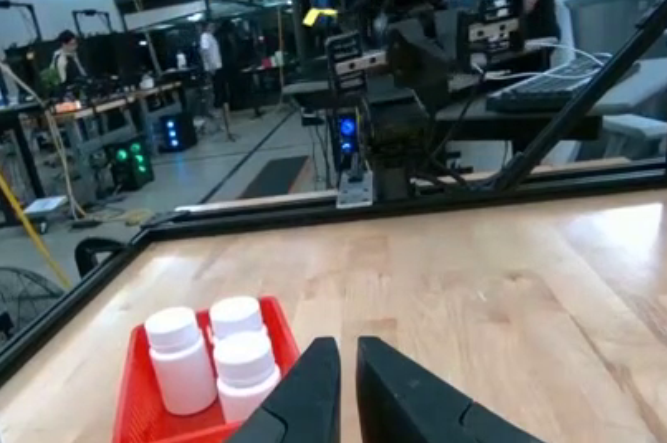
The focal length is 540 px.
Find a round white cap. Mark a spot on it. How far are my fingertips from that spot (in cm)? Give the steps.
Where the fingertips would meet: pixel (342, 354), depth ≈ 11.0 cm
Round white cap: pixel (245, 364), depth ≈ 31.9 cm
Forward = object depth - fingertip depth = 31.9 - 11.0 = 20.9 cm
Right of the fingertips ≈ -3.8 cm
Down from the fingertips ≈ 4.3 cm
Distance = √(forward² + right² + down²) = √(20.9² + (-3.8)² + 4.3²) = 21.7 cm
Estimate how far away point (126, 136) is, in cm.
432.3
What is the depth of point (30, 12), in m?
4.343
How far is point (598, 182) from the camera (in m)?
0.681
